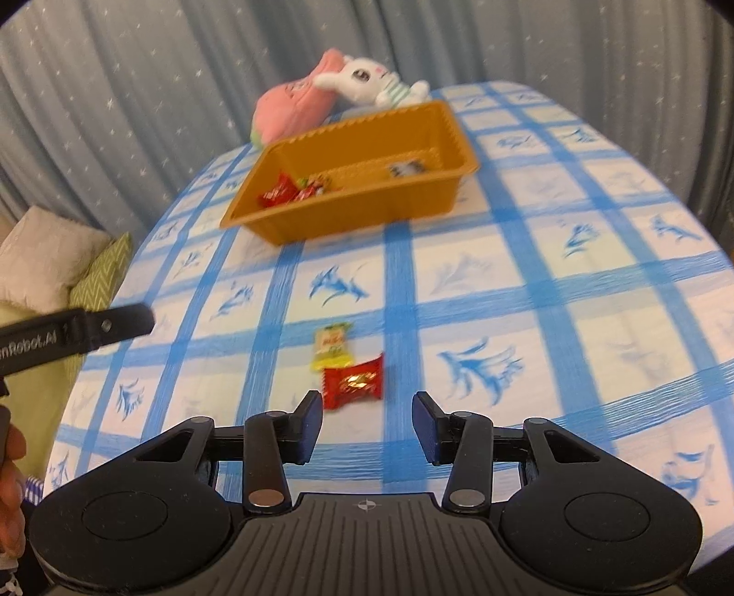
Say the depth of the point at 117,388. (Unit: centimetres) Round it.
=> ~32 centimetres
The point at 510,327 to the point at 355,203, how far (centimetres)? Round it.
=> ~19 centimetres
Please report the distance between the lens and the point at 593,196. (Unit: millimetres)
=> ~296 millimetres
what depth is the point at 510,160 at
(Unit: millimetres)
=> ~376 millimetres
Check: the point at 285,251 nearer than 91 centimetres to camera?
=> Yep
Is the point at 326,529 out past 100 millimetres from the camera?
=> Nope
